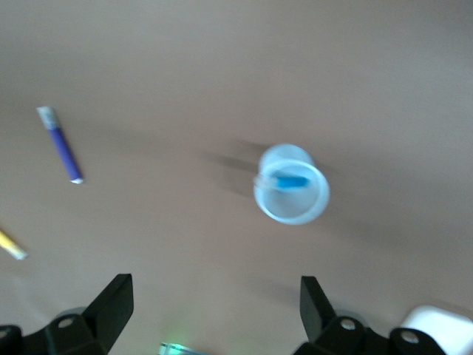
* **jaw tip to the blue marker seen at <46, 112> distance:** 0.447 meters
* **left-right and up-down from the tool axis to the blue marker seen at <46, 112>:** 0.294 meters to the left and 0.131 meters up
